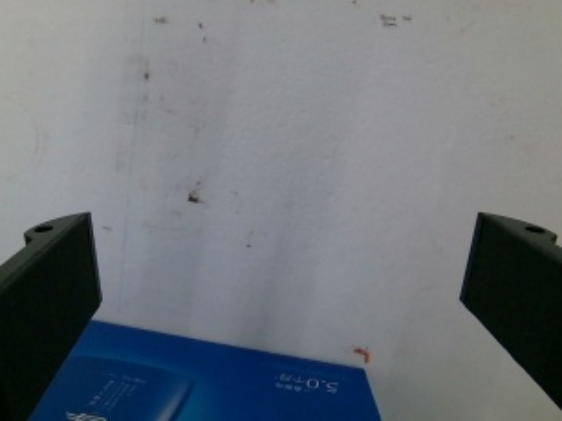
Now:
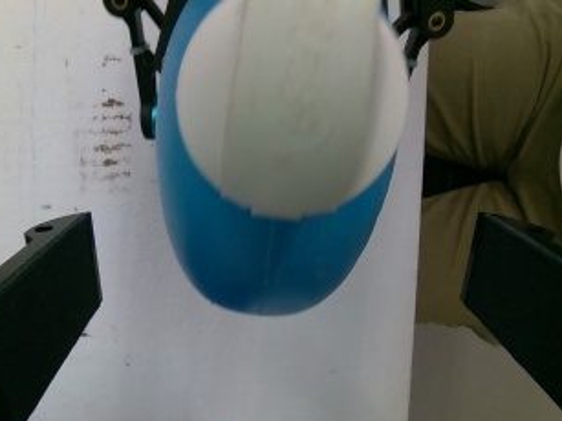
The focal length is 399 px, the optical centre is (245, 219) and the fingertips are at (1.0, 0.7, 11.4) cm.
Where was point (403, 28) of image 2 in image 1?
out of view
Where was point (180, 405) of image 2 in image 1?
[314, 306]
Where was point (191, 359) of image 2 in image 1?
[335, 247]
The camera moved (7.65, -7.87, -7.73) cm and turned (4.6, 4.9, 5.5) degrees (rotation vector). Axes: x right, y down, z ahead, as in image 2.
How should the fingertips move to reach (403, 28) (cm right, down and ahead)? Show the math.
Same point in image 1: out of view, so can't triangulate
Estimated depth ≈ 13.0 cm
Right of the camera = (x - centre x) · depth / focal length = (403 - 245) · 13.0 / 399 = 5.1 cm
Down from the camera = (y - centre y) · depth / focal length = (28 - 219) · 13.0 / 399 = -6.2 cm
Offset = (right, down, depth) - fingertips = (5.1, -6.2, 13.0) - (1.0, 0.7, 11.4) = (4.1, -6.9, 1.6) cm
Between the fingers? no
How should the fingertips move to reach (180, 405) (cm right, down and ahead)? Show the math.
Same point in image 1: (314, 306)
Lens distortion: small
With the camera's turn undone = (314, 306) rotated by (-4.6, -4.9, -5.5) degrees = (290, 333)
Shift in x = 290 - 180 = 110 px
Pixels from centre = 290 - 245 = 45 px
Depth = (focal length · move right - pixels from centre · move ahead) / shift = (399 · 7.65 - 45 · (-7.73)) / 110 = (3052.35 - (-347.85)) / 110 = 3400.2 / 110 = 30.9 cm
Right of the camera = (x - centre x) · depth / focal length = (180 - 245) · 30.9 / 399 = -5.0 cm
Down from the camera = (y - centre y) · depth / focal length = (405 - 219) · 30.9 / 399 = 14.4 cm
Offset = (right, down, depth) - fingertips = (-5.0, 14.4, 30.9) - (1.0, 0.7, 11.4) = (-6.0, 13.7, 19.5) cm
Between the fingers? no
